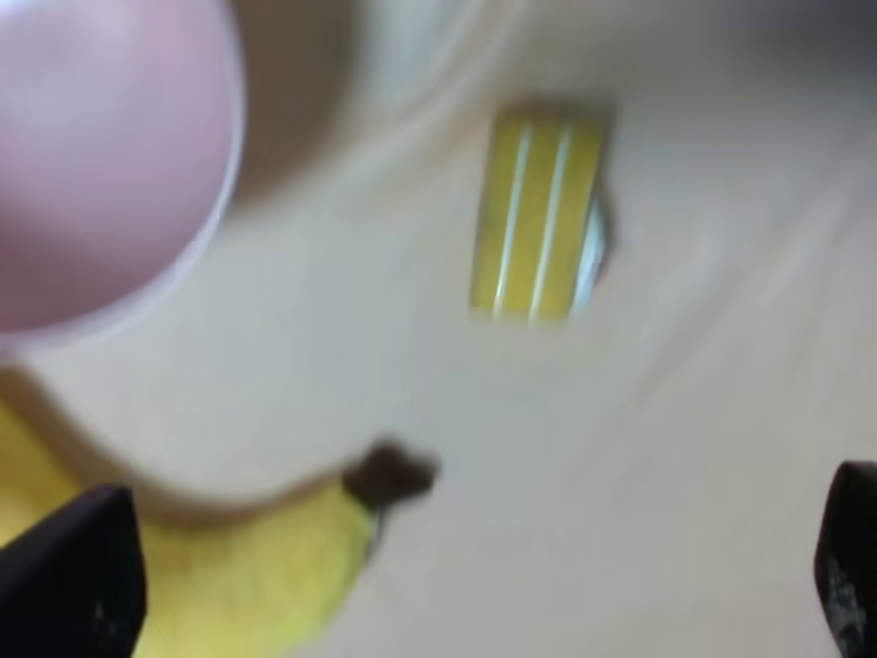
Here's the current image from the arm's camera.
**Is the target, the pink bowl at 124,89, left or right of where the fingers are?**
left

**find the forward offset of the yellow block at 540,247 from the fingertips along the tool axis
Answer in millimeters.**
145 millimeters

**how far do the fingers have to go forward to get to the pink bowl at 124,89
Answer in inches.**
6.8 inches

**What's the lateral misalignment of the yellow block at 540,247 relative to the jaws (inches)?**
right 1.1 inches

